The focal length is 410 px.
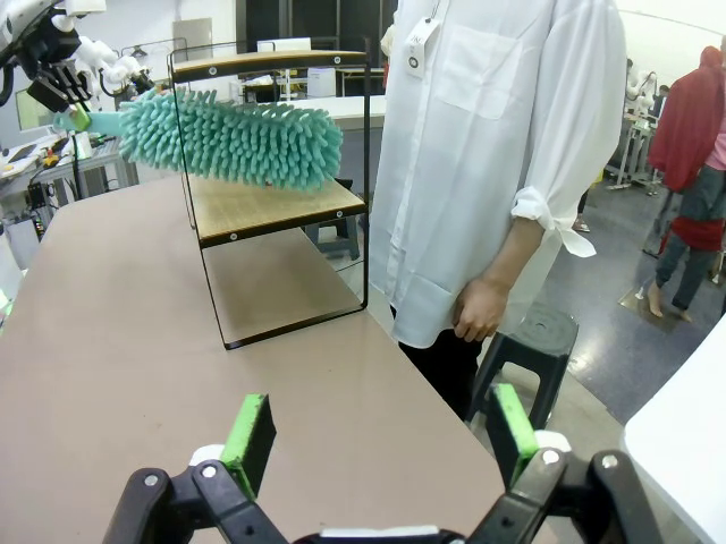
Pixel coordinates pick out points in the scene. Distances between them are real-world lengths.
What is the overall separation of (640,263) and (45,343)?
3.03 meters

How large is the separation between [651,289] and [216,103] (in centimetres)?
232.1

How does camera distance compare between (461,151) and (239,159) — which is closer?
(239,159)

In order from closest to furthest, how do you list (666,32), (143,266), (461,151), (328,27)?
(461,151) → (143,266) → (666,32) → (328,27)

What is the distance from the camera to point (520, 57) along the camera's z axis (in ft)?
1.54

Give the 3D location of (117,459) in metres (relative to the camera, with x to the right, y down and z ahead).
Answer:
(-0.265, 0.189, 0.353)

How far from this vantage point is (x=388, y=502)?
13.35 inches

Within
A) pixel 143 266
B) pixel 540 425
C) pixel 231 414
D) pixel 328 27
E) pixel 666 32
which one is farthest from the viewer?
pixel 328 27

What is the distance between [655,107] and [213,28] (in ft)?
17.90

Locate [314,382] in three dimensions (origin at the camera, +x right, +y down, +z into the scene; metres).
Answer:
(-0.058, 0.116, 0.467)

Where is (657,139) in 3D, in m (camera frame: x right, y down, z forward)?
(1.419, -0.697, 1.529)

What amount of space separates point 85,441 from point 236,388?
19.8 cm

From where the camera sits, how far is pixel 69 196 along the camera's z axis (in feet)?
6.63

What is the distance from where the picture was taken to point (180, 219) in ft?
2.76

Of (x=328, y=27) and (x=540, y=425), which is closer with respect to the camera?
(x=540, y=425)

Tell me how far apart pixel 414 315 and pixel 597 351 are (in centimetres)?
137.6

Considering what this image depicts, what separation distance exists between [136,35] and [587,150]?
18.251 feet

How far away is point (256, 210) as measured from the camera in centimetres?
47.7

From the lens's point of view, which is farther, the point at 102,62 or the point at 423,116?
the point at 102,62

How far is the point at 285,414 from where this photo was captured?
0.43m

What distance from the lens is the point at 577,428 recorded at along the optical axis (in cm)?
131.8

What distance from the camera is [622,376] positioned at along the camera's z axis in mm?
1529

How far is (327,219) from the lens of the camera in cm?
47.9
